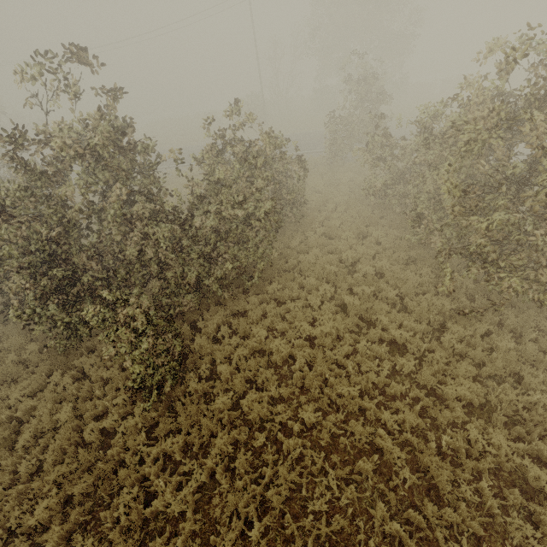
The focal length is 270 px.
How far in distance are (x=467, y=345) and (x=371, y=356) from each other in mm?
2648

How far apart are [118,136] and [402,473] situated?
1031 cm

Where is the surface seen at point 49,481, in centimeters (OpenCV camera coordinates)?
(-486, 451, 592)

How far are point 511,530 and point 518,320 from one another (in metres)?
5.08

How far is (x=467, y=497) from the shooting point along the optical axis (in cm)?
513

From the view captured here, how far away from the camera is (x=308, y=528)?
5.20 metres

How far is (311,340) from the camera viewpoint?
852 centimetres

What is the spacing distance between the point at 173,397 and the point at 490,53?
484 inches

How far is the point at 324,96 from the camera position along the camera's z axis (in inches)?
1287

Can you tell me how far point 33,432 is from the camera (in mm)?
7324

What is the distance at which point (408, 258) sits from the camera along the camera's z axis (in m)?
10.8

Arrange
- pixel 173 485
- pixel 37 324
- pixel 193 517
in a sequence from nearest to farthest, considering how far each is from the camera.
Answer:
pixel 193 517
pixel 173 485
pixel 37 324

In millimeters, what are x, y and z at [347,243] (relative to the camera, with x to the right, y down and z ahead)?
(3210, -1317, 11875)

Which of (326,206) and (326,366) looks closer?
(326,366)

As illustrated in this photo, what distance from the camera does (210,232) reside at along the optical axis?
8.75 meters

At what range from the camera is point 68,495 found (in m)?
6.21

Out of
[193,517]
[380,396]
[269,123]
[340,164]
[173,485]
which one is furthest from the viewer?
[269,123]

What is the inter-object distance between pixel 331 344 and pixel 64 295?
8.06m

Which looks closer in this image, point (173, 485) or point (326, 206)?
point (173, 485)

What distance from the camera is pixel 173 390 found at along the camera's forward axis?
756cm

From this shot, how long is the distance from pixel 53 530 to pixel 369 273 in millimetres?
10703

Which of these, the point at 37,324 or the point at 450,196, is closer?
the point at 450,196
